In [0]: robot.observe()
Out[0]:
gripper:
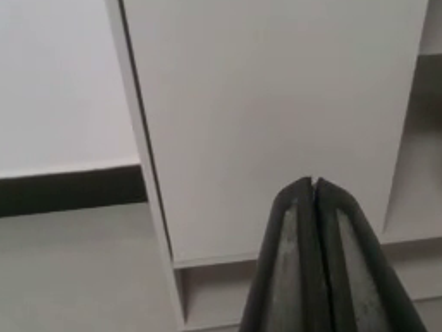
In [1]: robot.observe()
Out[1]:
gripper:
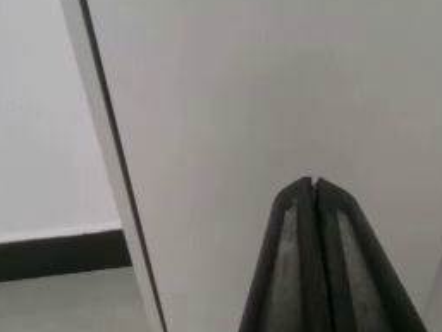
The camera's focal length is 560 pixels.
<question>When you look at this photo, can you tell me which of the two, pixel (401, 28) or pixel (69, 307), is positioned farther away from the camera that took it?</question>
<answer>pixel (69, 307)</answer>
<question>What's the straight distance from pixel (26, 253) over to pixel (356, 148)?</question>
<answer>0.469 m</answer>
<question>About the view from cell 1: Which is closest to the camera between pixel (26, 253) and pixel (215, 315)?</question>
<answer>pixel (215, 315)</answer>
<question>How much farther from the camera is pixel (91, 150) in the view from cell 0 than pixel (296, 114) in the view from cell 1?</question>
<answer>0.444 m</answer>
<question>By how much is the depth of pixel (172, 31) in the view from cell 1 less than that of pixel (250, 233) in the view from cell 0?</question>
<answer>0.278 m</answer>
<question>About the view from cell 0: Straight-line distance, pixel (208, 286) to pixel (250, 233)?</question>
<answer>0.155 m</answer>
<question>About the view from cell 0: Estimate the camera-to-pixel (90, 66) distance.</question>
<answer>0.680 m</answer>
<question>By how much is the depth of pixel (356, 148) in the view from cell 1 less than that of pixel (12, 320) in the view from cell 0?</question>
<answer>0.354 m</answer>
